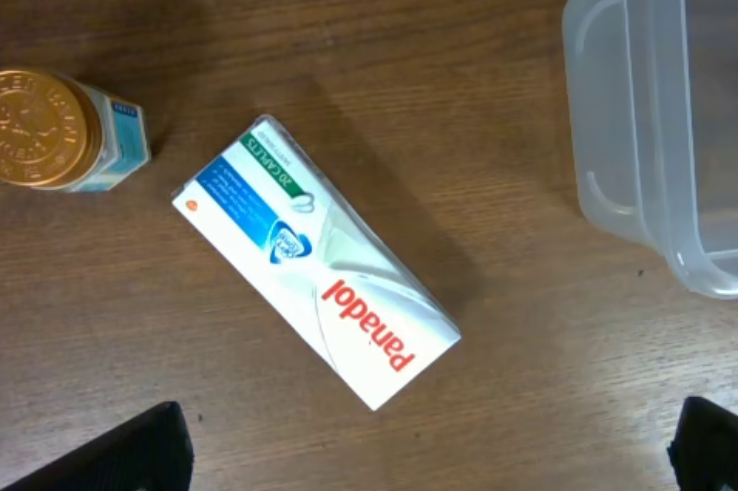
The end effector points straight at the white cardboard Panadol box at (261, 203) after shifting 6.8 centimetres to the left and 0.3 centimetres up.
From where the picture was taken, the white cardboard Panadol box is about 19.6 centimetres away.
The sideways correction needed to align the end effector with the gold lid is 13.3 centimetres to the left.
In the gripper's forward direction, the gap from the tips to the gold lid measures 9.3 centimetres.
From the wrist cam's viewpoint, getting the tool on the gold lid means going up.
